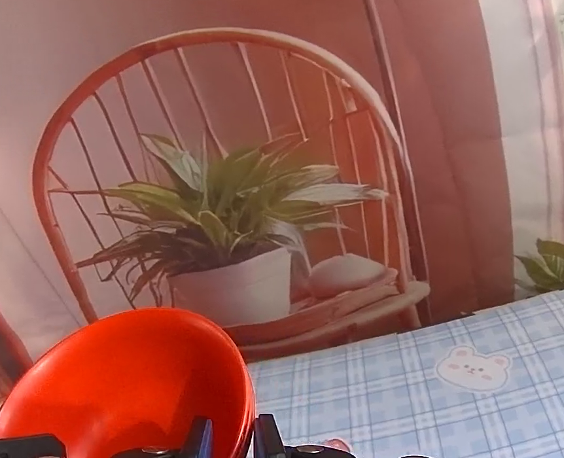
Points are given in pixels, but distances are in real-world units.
Operator: How distant is pixel [157, 139] from pixel [117, 261]? Tell me briefly.
Robot: Roughly 162 mm.
Operator: How far are pixel [263, 199] and pixel [188, 34] from each other? Tell me briefly.
Robot: Roughly 191 mm.
Operator: how much deeper in the frame is pixel [14, 349] than pixel [157, 139]
Tell me briefly.
Robot: I'd say 122 mm.
Operator: If I'm looking through this camera, how far away is pixel [263, 199]? Tell me briefly.
Robot: The camera is 526 mm from pixel [263, 199].
Operator: Pixel [117, 261] and pixel [188, 34]: which is further from the camera? Tell me briefly.
Robot: Pixel [117, 261], it's more distant.
Operator: How much distance separates the camera from pixel [516, 243]? Tell me briefly.
Robot: About 554 mm.
